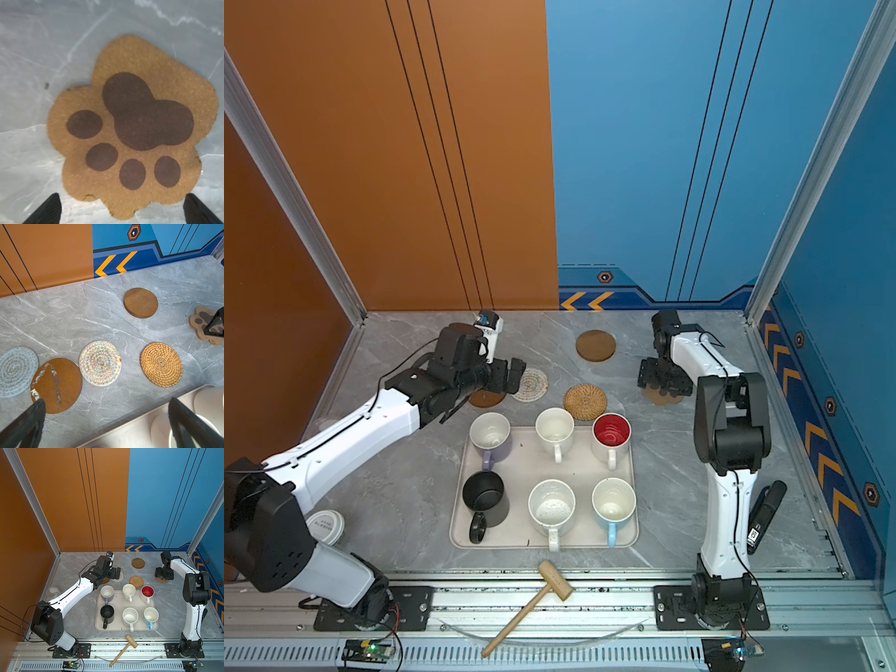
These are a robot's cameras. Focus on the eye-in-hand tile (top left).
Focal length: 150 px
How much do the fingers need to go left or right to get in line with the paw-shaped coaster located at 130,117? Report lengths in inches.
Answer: Relative to the jaws, the side-to-side position of the paw-shaped coaster located at 130,117 is 0.2 inches right.
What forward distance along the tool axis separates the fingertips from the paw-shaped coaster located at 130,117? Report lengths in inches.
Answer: The remaining forward travel before the fingers are even with the paw-shaped coaster located at 130,117 is 1.2 inches.
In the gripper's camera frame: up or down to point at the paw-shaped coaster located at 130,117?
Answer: To point straight at the paw-shaped coaster located at 130,117, the robot's hand shifts in its camera picture up.
